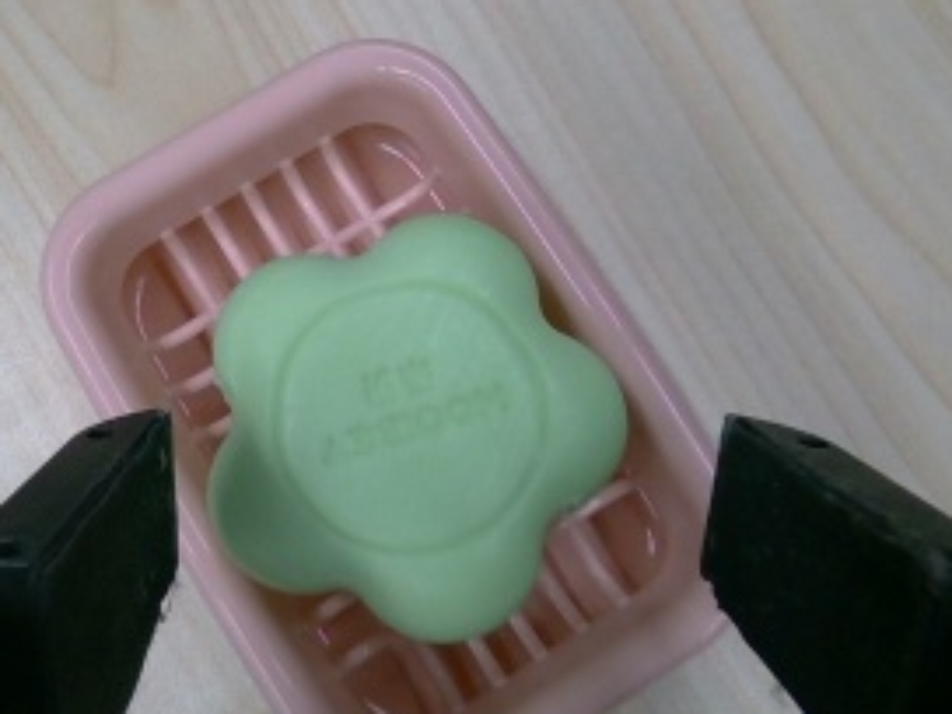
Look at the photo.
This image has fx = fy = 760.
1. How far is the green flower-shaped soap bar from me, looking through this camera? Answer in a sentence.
As far as I can tell, the green flower-shaped soap bar is 10.9 cm from the camera.
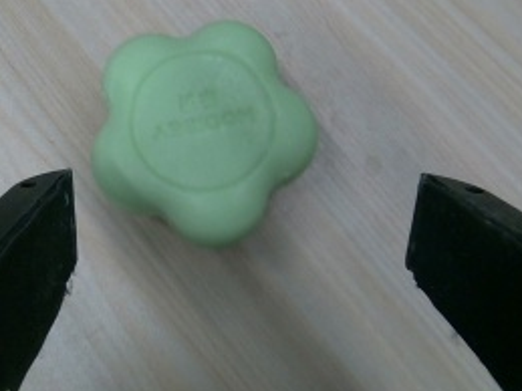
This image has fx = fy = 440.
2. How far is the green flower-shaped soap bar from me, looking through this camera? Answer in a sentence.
As far as I can tell, the green flower-shaped soap bar is 11.7 cm from the camera.
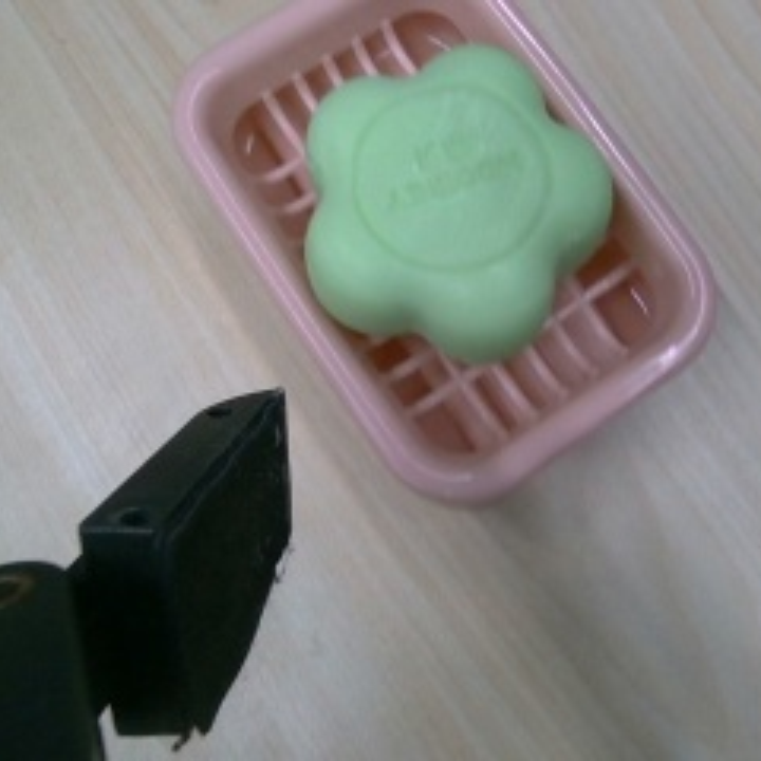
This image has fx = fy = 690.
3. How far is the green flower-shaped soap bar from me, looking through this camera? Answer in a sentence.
As far as I can tell, the green flower-shaped soap bar is 13.5 cm from the camera.
